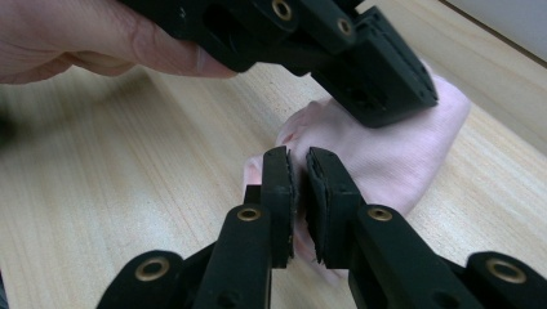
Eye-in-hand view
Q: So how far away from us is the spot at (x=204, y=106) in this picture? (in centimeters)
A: 15.2 cm
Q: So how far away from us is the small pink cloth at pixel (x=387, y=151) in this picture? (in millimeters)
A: 99 mm
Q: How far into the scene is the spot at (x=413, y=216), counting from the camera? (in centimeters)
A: 11.7 cm
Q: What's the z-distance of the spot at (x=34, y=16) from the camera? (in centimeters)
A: 6.9 cm
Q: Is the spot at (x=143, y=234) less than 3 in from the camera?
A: no
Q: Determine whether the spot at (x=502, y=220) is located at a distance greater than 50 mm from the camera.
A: yes
